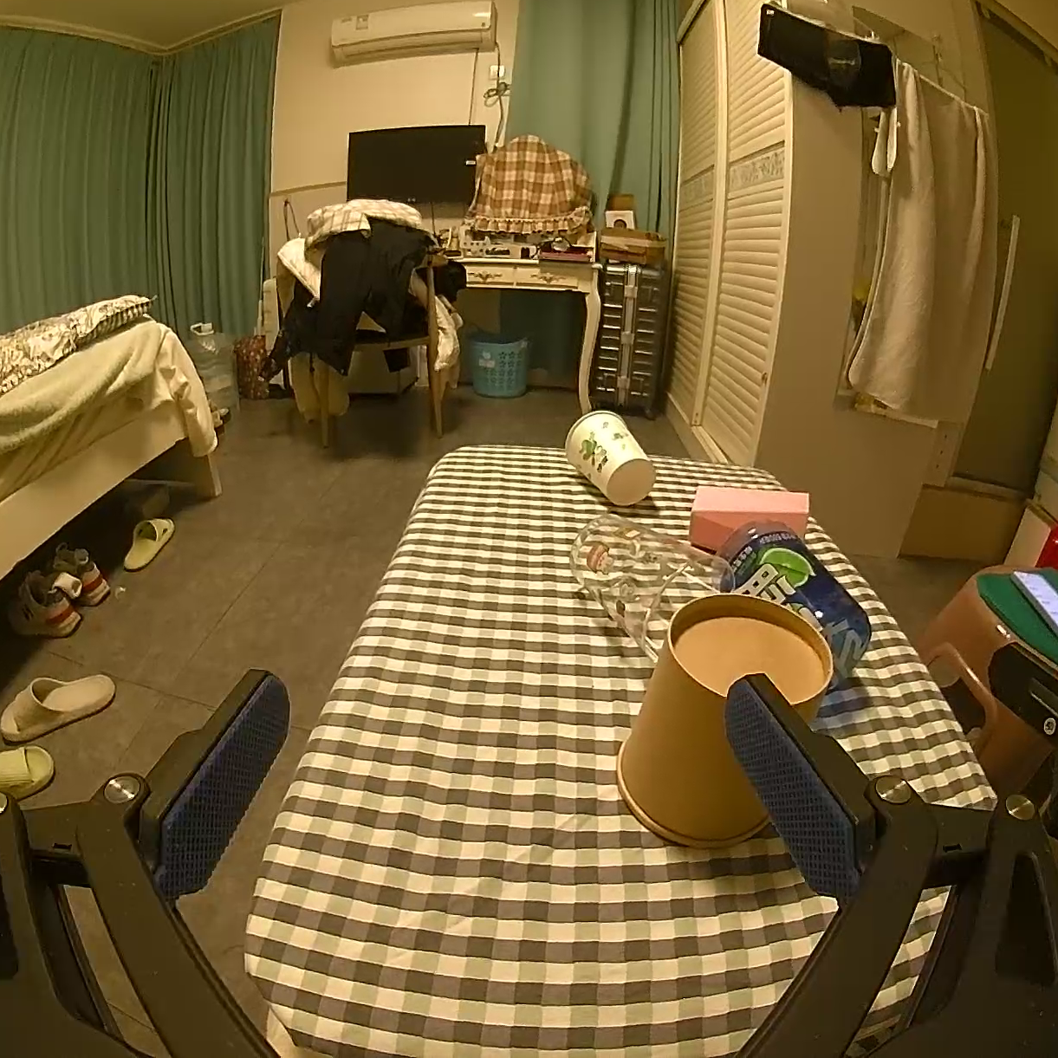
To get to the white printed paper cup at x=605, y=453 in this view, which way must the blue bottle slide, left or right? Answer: left
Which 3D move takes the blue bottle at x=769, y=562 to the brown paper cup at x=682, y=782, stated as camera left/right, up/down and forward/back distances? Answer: left by 3.4 inches, down by 3.2 inches, back by 4.1 inches
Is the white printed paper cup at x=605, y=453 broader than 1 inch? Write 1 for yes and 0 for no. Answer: 1
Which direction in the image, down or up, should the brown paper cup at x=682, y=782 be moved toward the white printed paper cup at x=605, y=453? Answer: up
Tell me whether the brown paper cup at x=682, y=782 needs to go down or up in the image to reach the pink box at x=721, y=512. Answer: up
